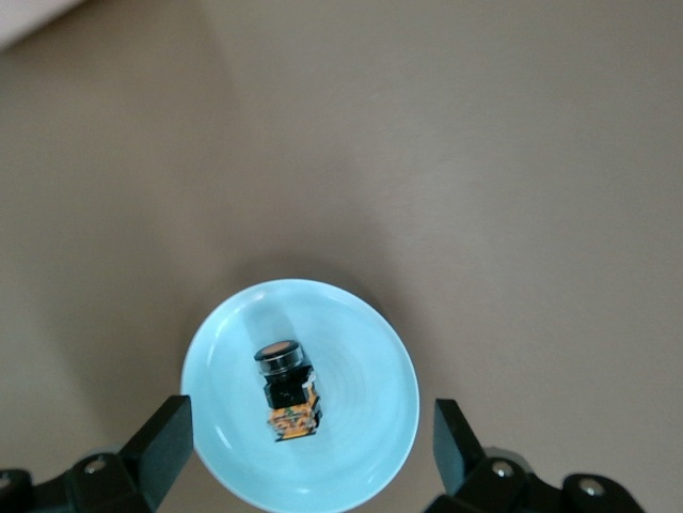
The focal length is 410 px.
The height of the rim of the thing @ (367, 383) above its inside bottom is 1.7 cm.
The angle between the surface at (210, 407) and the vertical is 64 deg.
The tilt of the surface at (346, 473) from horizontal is 24 deg.
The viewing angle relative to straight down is 8 deg.
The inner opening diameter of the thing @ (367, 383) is 17.4 cm.
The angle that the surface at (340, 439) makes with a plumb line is 87 deg.
